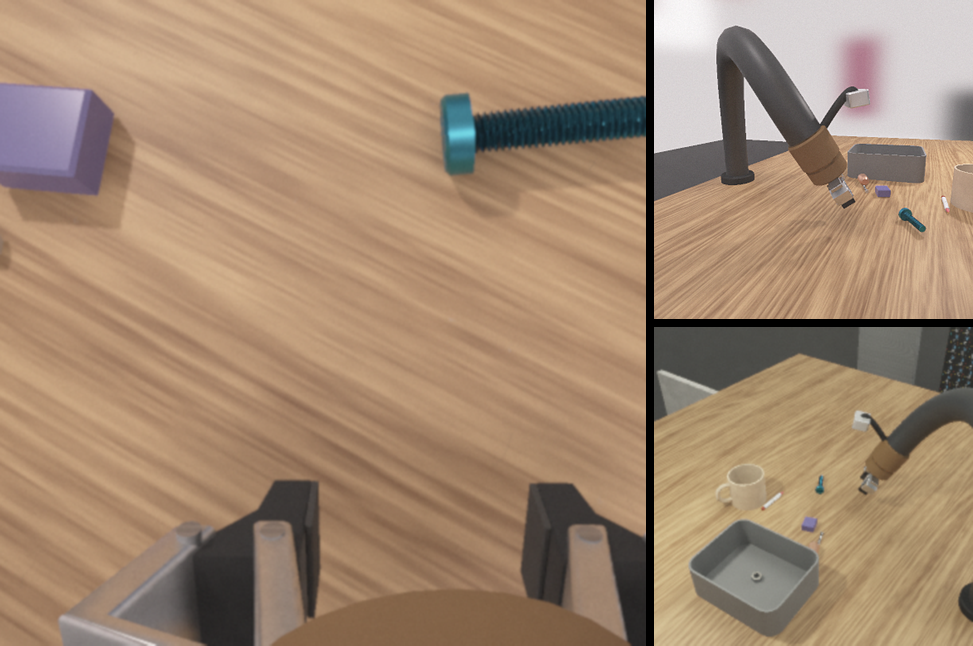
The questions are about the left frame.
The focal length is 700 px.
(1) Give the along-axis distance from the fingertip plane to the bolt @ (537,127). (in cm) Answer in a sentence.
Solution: The along-axis distance from the fingertips to the bolt @ (537,127) works out to 7.8 centimetres.
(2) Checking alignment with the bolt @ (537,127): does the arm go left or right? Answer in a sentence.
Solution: With the gripper as reference, the bolt @ (537,127) sits to the right.
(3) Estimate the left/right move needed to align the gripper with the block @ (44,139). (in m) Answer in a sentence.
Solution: Measured sideways from the fingers, the position of the block @ (44,139) is 0.107 metres left.
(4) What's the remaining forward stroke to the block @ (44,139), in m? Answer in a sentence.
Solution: To be level with the block @ (44,139), the gripper must still advance 0.086 metres.
